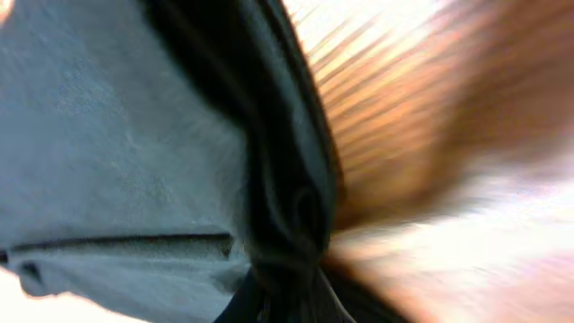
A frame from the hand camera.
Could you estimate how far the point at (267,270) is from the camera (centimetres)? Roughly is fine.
8
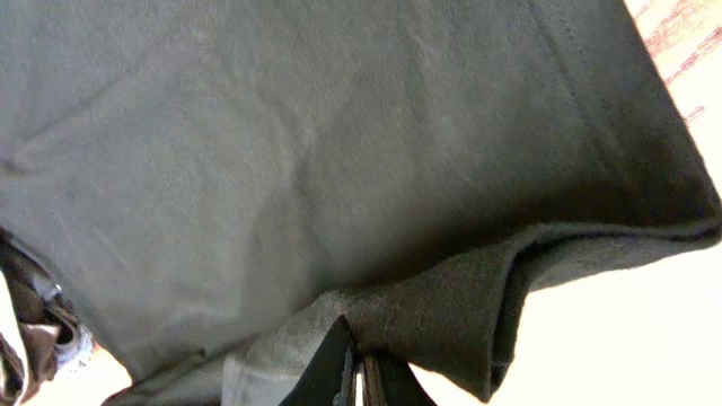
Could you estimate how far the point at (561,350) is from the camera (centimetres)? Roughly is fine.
16
